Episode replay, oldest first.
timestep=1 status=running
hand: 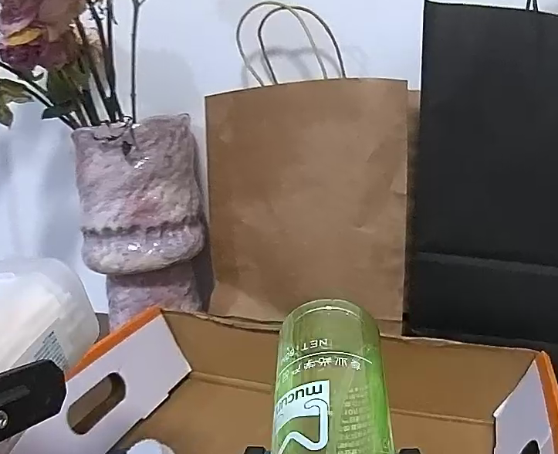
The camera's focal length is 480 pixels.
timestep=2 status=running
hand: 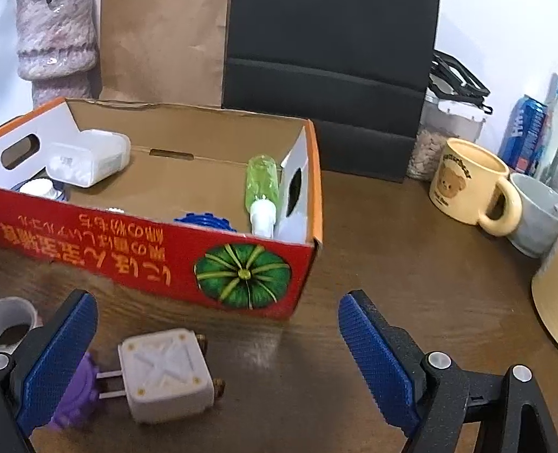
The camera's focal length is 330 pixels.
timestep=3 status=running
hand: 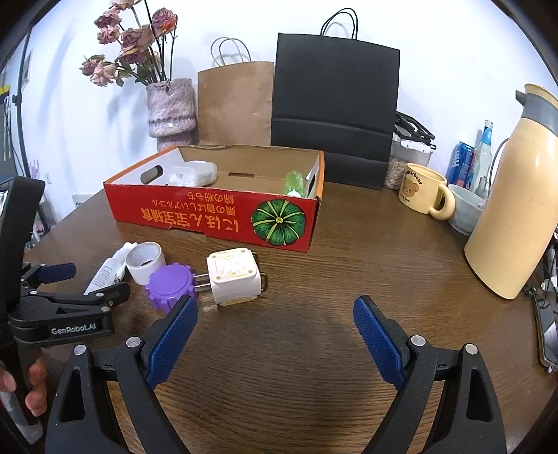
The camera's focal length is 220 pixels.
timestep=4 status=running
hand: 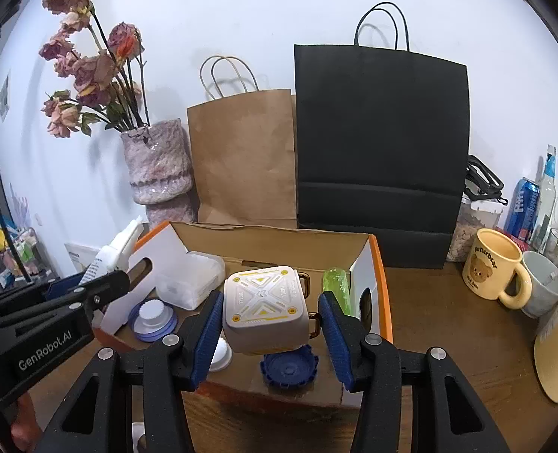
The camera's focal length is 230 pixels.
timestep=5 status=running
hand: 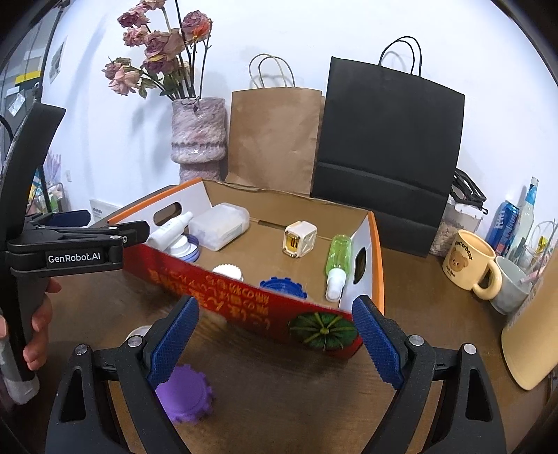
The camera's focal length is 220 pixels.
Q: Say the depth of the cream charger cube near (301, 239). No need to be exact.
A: 0.29 meters
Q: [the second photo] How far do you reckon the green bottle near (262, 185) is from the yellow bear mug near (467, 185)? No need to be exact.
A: 0.24 meters
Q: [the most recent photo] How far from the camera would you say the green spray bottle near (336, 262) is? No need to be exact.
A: 0.27 meters
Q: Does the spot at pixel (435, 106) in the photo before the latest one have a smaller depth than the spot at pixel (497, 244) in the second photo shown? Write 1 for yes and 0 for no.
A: 1
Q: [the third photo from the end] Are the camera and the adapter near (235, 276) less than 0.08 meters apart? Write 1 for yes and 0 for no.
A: 0
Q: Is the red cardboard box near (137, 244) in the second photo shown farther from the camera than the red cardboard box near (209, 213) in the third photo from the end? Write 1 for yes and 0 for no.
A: 0
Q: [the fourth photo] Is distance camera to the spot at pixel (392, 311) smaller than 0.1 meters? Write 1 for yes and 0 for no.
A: 0
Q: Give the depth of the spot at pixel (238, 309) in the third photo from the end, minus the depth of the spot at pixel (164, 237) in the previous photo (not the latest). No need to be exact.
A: -0.16 meters
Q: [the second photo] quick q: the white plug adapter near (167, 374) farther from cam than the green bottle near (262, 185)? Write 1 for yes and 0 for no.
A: 0
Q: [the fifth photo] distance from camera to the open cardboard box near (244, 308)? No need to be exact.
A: 0.18 meters
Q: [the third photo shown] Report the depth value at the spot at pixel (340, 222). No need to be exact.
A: 0.30 meters
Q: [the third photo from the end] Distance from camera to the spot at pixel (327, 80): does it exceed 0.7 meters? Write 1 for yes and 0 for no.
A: 0
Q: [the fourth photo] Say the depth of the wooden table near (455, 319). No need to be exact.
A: 0.22 meters
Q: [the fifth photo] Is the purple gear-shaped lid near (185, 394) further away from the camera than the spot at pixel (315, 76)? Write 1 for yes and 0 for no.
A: 0
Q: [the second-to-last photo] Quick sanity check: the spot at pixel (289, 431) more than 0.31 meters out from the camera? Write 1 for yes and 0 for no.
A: 0
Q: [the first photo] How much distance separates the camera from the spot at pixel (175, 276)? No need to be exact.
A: 0.48 meters
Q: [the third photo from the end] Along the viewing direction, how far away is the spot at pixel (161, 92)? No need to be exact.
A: 0.36 meters
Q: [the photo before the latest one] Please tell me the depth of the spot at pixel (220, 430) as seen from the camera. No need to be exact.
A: 0.14 meters
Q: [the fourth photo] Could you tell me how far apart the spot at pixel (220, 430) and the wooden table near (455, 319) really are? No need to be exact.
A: 0.30 meters
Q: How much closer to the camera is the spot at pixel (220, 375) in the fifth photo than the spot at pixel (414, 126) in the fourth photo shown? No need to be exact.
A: 0.09 meters
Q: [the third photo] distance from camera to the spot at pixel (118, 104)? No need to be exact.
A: 0.49 meters
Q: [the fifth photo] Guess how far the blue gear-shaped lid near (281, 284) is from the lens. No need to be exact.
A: 0.23 meters
